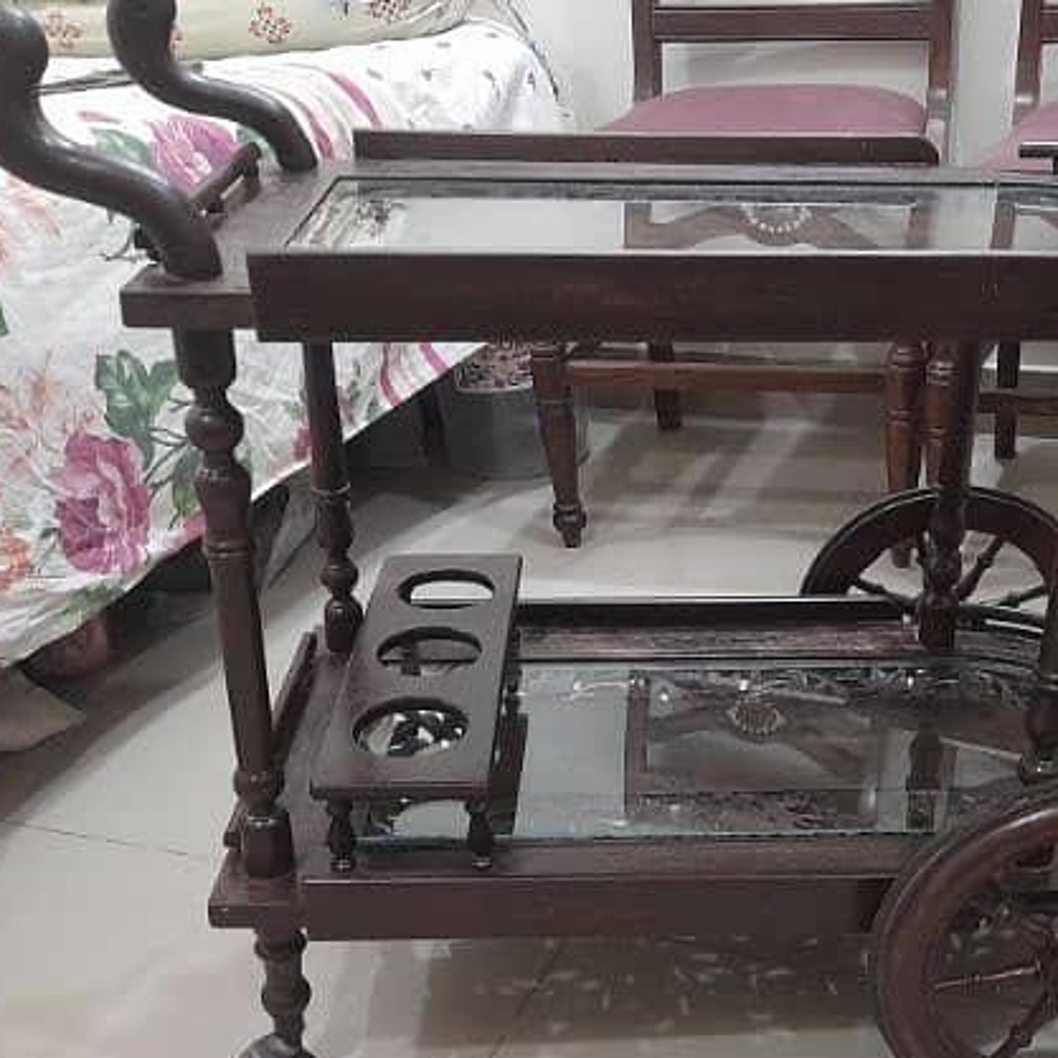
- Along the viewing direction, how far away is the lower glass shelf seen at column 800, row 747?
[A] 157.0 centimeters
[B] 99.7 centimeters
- A
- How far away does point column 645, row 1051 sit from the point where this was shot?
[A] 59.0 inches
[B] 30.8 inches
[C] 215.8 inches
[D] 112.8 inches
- A
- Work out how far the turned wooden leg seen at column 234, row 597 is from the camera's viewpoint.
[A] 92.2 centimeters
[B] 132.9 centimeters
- B
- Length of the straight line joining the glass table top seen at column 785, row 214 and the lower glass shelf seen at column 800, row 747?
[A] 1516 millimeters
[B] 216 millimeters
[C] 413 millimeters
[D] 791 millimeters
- C
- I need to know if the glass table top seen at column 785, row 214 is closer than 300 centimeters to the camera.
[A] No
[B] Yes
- B
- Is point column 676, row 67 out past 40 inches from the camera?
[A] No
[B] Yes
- B
